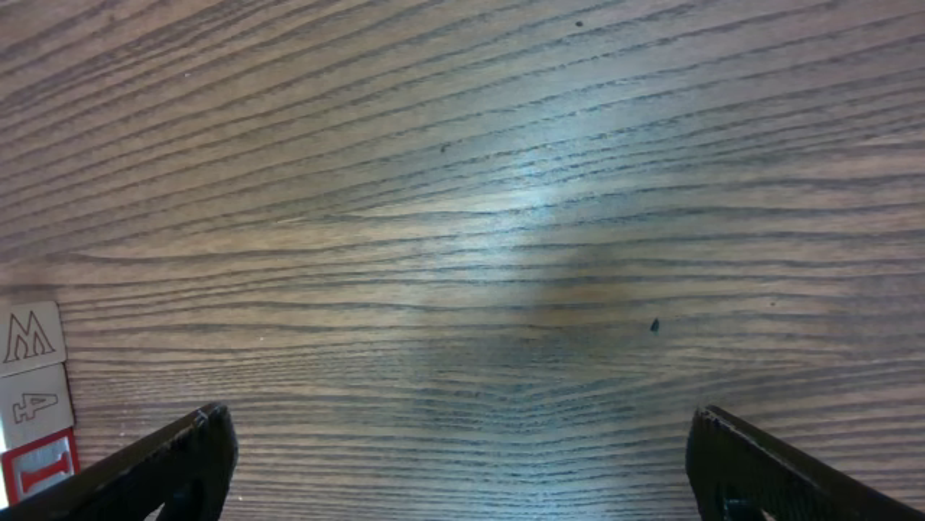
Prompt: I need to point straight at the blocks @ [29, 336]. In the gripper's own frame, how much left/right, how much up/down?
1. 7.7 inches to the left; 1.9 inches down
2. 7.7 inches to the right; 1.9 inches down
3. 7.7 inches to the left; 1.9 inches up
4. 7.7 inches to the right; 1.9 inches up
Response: 1

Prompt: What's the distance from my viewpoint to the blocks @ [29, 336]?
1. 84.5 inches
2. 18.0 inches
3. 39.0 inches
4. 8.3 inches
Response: 4

